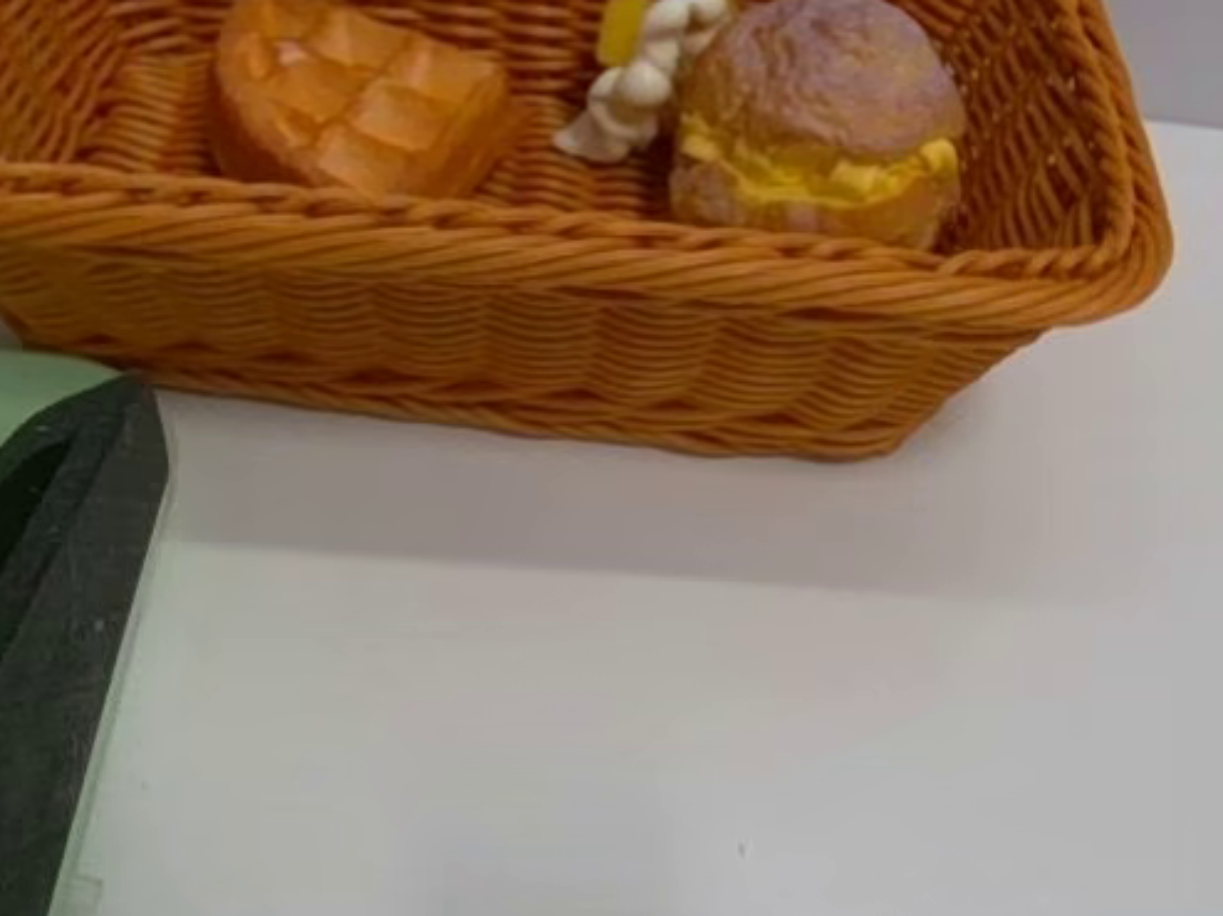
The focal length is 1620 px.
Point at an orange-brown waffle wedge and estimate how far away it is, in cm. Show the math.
Location: (357, 107)
Opposite edges: (214, 78), (502, 111)
Size in pixels = √((502 − 214)² + (111 − 78)²) = 290 px
Physical size ≈ 7.3 cm
Distance = focal length × physical size ÷ size in pixels = 1620 × 7.3 ÷ 290 = 40.8 cm
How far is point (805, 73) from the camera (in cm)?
39.2
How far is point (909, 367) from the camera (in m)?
0.362
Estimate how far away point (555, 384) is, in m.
0.383
